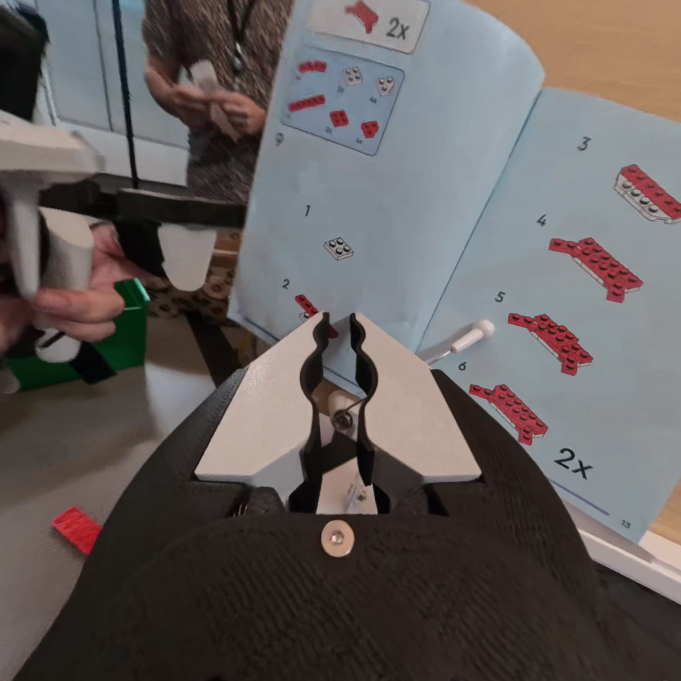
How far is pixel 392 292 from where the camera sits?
0.508 ft

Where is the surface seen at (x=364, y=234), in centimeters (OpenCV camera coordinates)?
(1.3, -5.7, 15.3)

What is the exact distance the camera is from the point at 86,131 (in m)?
4.947

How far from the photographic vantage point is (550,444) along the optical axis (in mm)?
127

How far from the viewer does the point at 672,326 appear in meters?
0.106

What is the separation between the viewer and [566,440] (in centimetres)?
12.3

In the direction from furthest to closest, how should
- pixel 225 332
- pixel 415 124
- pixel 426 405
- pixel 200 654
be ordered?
1. pixel 225 332
2. pixel 415 124
3. pixel 426 405
4. pixel 200 654

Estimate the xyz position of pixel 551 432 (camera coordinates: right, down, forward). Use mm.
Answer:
(93, 41, 126)

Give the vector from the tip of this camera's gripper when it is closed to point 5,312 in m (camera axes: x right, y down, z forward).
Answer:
(-0.194, -0.003, 0.012)

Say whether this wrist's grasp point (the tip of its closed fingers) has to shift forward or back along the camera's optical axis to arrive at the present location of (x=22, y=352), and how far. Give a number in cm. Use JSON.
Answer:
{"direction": "forward", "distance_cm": 3.5}

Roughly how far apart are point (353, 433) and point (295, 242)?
11.5 centimetres

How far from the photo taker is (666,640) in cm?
29.2

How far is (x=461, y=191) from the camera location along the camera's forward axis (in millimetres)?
138

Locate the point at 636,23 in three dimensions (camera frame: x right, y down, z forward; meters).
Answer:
(0.123, -0.132, 0.119)

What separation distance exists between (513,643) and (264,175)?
201 mm

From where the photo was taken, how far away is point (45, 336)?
190 mm

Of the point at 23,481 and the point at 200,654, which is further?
the point at 23,481

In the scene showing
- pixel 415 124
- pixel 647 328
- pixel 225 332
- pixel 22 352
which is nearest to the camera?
pixel 647 328

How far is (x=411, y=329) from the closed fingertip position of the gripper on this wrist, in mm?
40

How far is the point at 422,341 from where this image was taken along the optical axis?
0.522 feet

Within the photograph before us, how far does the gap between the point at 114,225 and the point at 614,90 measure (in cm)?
27.3

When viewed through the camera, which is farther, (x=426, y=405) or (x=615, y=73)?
(x=615, y=73)

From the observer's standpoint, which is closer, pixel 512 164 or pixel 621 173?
pixel 621 173

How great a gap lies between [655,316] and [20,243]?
0.818ft

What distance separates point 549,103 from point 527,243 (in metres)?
0.062

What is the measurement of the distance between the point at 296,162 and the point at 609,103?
14.1cm

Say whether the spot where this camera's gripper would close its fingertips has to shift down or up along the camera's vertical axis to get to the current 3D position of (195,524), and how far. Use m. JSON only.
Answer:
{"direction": "down", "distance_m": 0.049}
